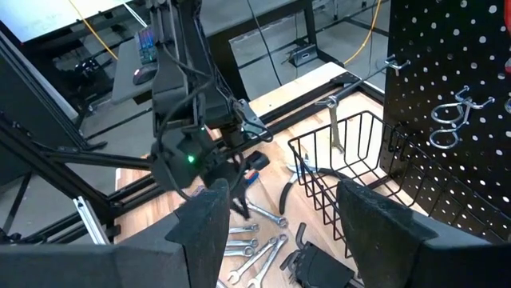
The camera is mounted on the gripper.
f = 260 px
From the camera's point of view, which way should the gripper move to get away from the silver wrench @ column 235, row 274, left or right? right
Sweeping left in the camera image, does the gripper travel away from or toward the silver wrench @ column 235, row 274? toward
